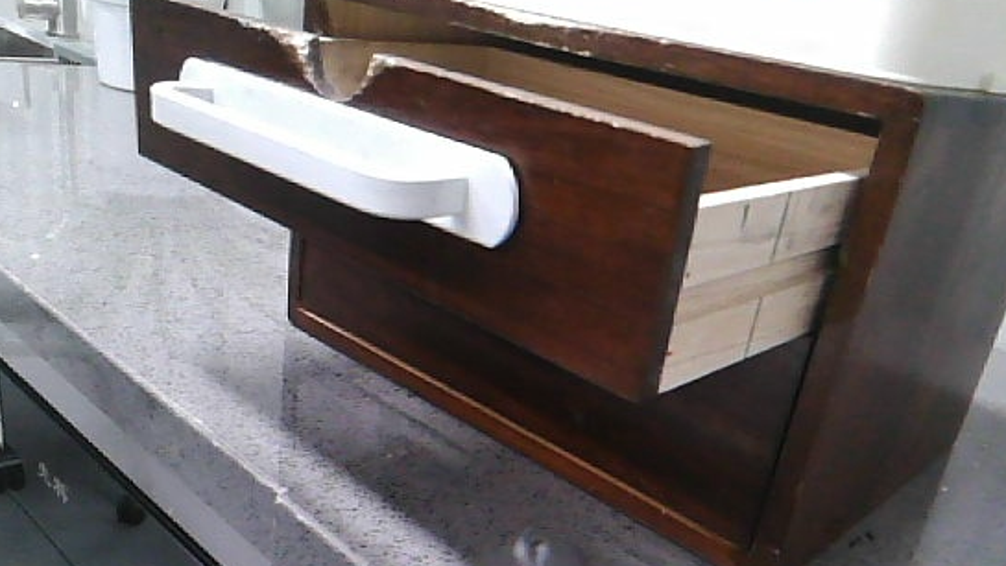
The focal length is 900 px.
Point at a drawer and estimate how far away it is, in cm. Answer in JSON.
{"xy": [661, 255], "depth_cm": 26.4}
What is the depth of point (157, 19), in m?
0.416
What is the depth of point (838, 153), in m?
0.340
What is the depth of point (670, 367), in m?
0.289
